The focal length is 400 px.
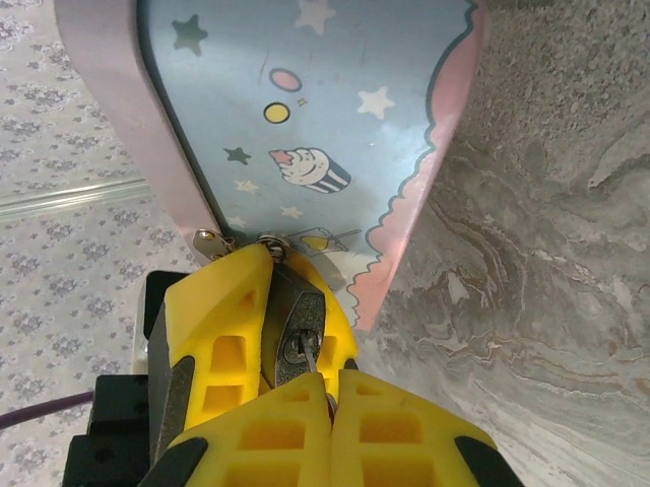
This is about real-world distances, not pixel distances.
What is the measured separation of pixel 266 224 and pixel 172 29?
6.0cm

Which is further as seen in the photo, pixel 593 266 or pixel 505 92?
pixel 505 92

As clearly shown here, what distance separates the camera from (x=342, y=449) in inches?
2.37

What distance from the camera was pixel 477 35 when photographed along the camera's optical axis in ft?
0.214

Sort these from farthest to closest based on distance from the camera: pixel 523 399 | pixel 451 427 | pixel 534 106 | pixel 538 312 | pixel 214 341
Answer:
pixel 523 399
pixel 538 312
pixel 534 106
pixel 214 341
pixel 451 427

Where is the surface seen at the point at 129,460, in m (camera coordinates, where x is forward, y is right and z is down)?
(0.131, -0.066, 0.072)

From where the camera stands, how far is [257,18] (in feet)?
0.220

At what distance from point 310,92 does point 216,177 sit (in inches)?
1.56

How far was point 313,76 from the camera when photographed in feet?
0.240

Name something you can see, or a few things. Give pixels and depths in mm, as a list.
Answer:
- padlock [283,321]: 111 mm
- key [308,355]: 112 mm

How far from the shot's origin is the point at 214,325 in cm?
10.9

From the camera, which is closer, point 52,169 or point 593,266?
point 593,266

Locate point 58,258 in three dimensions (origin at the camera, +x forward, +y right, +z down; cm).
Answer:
(78.0, -53.2, 2.8)

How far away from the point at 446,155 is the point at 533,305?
0.084m

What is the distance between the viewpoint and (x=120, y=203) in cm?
82.7

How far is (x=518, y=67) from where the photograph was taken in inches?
5.39

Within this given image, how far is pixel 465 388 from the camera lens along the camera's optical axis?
236 millimetres

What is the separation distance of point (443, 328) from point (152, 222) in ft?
2.376
